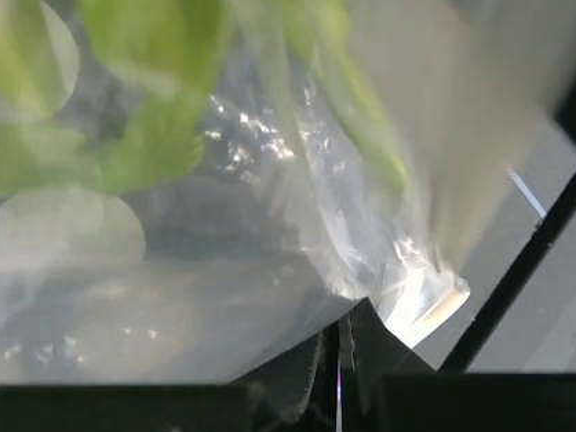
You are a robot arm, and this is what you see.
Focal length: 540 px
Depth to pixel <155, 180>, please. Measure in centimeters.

Somewhere near 14.8 centimeters.

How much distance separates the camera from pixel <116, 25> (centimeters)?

That's 13.0 centimeters.

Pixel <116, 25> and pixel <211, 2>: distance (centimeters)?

Looks like 2.4 centimeters.

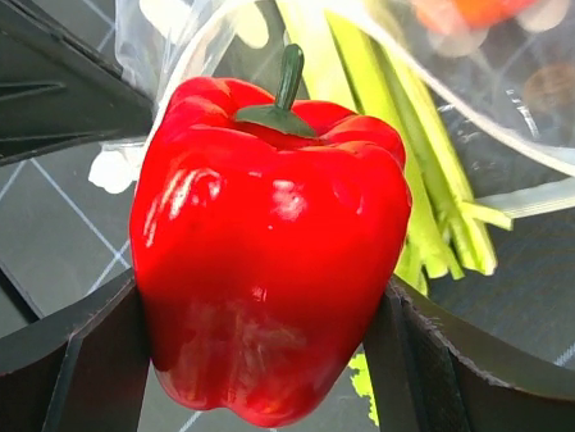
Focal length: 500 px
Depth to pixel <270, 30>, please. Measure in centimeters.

Somewhere near 27.1 centimeters.

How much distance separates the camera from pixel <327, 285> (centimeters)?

That's 10.8 centimeters.

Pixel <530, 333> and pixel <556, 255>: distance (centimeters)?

Looks like 3.8 centimeters.

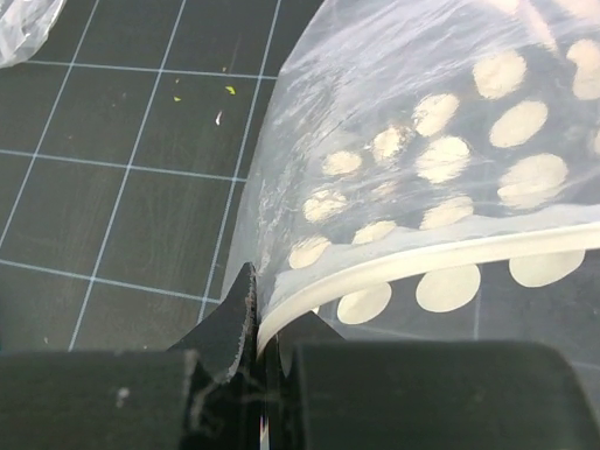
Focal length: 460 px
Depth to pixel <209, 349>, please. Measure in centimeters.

Somewhere near 8.4 centimeters.

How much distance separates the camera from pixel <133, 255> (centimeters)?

That's 38.6 centimeters.

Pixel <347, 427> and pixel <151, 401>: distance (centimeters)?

Looks like 1.4 centimeters.

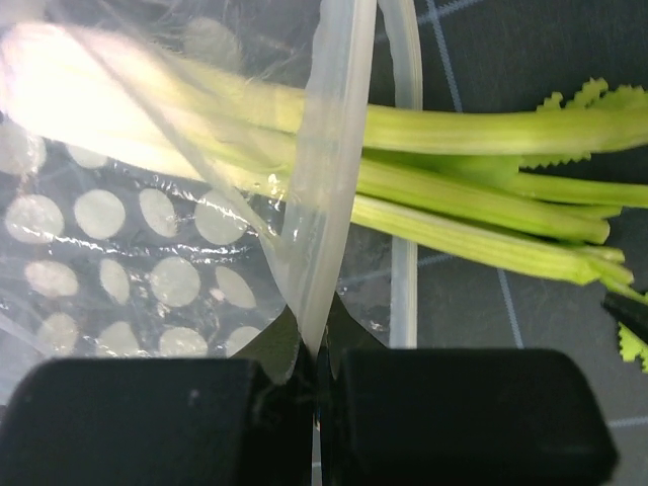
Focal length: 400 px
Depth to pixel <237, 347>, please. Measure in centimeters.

Somewhere near 22.1 centimeters.

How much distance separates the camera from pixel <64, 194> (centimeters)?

That's 21.1 centimeters.

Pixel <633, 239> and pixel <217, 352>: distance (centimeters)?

Looks like 21.5 centimeters.

